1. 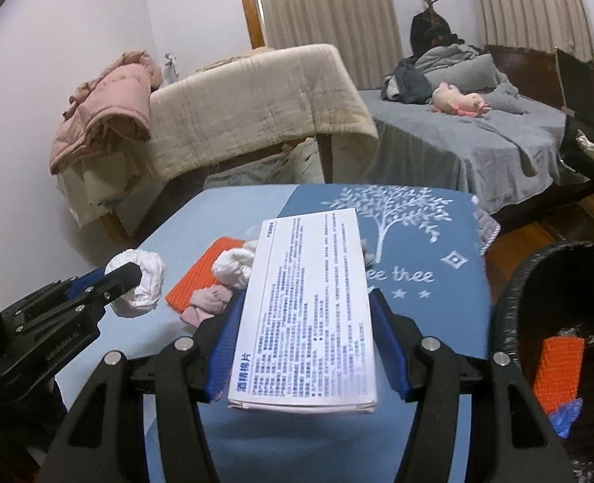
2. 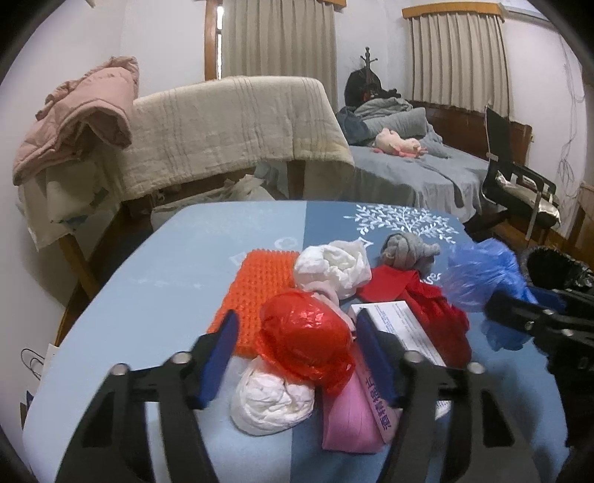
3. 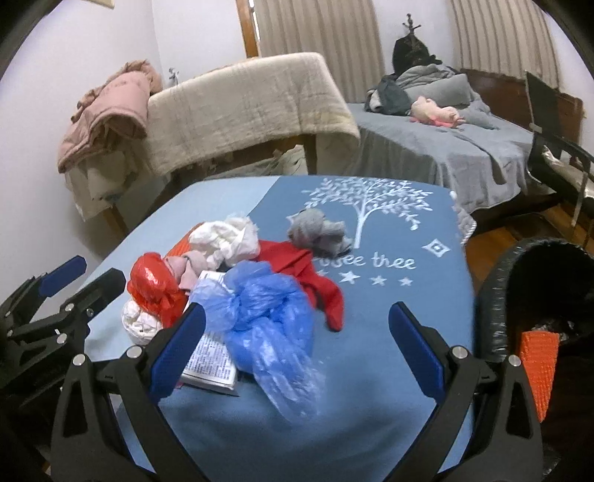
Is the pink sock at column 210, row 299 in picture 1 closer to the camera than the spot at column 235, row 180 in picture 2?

yes

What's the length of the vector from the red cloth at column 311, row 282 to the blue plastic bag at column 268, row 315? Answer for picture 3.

approximately 6.5 cm

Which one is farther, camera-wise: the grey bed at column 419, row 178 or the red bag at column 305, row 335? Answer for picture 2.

the grey bed

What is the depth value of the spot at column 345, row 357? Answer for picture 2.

approximately 12.1 cm

